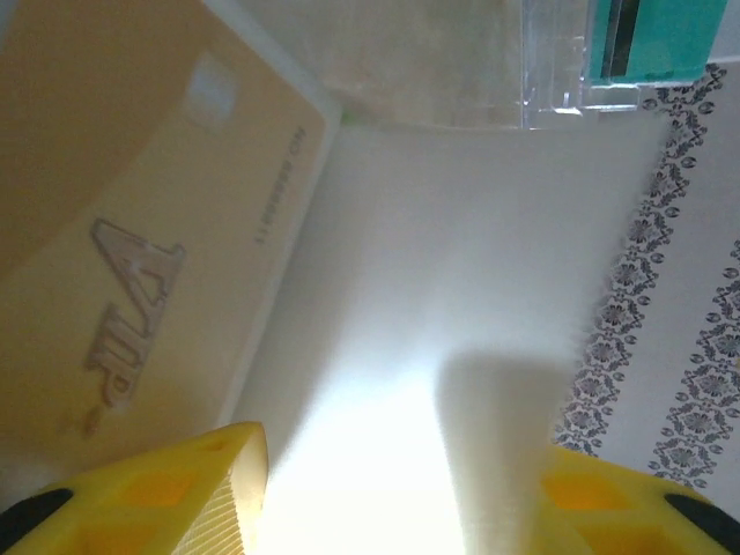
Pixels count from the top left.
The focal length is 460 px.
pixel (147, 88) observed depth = 7.1 cm
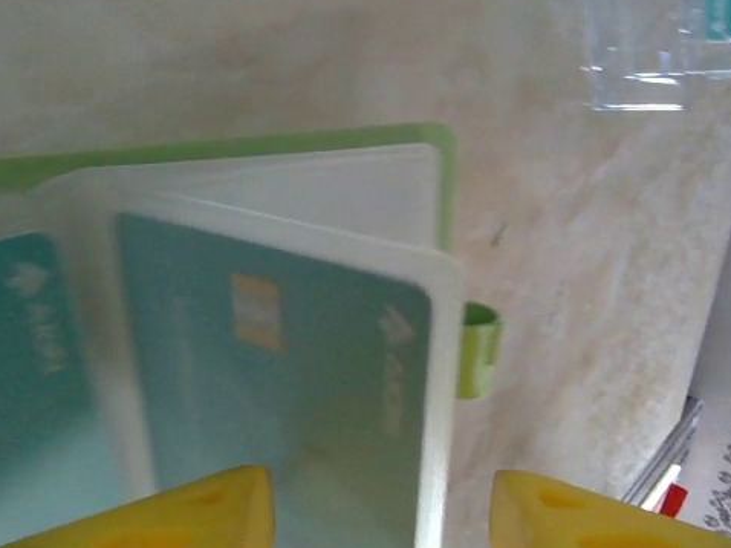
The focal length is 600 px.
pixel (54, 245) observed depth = 9.8 cm
